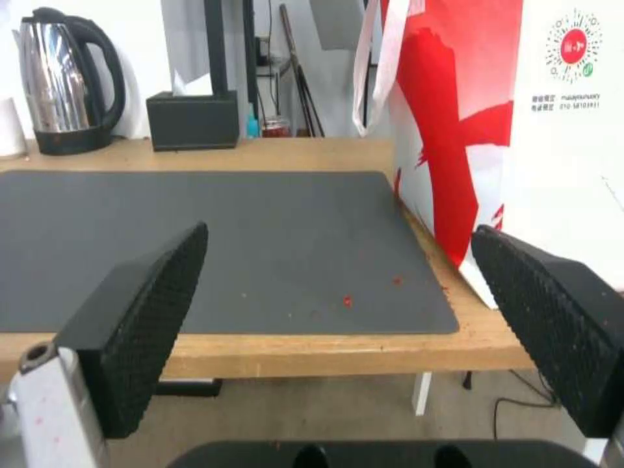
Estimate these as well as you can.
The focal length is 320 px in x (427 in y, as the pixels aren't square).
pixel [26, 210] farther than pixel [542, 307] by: 16.1 inches.
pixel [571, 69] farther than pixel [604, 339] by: 7.8 inches.
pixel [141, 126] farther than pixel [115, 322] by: 31.7 inches.
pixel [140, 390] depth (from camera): 3.1 inches.
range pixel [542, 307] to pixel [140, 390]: 4.2 inches.
